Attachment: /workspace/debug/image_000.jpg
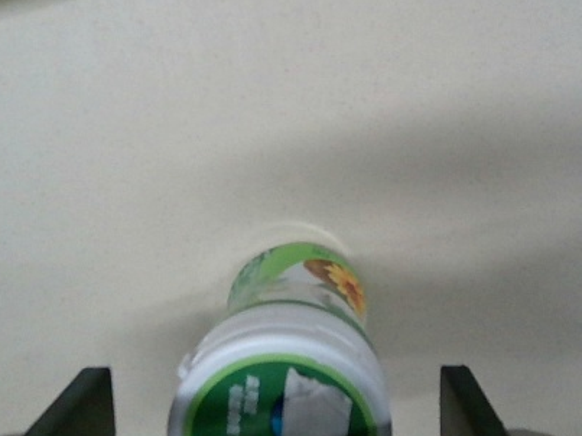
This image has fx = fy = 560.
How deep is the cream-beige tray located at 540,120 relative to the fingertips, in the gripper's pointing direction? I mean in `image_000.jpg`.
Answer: Approximately 54 millimetres.
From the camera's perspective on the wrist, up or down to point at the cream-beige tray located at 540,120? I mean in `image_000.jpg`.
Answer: Camera frame says up.
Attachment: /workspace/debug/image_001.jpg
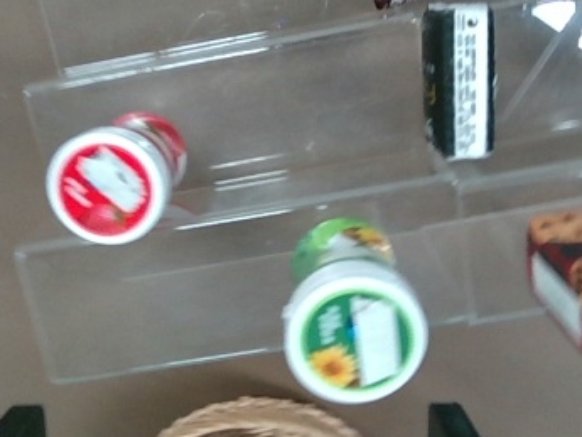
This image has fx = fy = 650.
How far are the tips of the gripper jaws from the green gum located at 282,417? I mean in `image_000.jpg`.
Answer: I estimate 25 millimetres.
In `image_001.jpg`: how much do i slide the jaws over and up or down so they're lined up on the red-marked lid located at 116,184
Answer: It needs 68 millimetres to the left and 35 millimetres up.
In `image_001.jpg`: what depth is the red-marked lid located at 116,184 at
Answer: Its depth is about 304 millimetres.
